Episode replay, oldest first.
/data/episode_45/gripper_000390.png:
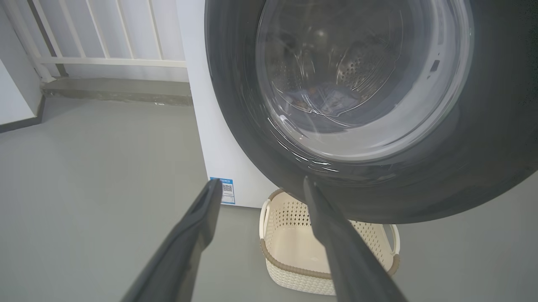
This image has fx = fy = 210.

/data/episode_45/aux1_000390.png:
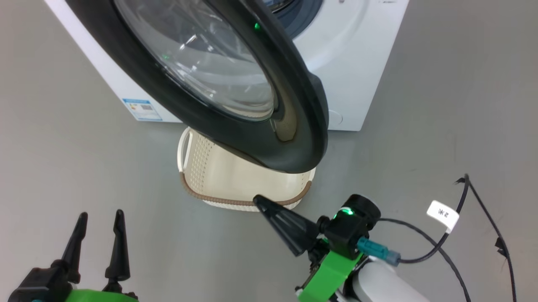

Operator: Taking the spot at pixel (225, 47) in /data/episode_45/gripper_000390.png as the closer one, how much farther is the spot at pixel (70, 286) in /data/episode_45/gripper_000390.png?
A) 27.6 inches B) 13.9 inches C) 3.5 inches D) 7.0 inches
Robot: C
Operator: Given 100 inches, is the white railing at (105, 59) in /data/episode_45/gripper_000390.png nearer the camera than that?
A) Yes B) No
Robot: A
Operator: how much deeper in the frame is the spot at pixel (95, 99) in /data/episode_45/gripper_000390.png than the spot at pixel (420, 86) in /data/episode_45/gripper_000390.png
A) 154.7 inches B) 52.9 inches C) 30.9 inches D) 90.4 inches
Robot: C
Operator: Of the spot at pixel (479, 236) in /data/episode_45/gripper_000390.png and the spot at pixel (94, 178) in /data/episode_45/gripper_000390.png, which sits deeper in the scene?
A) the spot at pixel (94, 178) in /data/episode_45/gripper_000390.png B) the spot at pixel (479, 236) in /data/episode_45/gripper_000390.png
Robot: A
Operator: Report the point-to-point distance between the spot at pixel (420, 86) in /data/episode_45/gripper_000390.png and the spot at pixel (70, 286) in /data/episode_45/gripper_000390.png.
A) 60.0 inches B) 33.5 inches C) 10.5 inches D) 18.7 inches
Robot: B
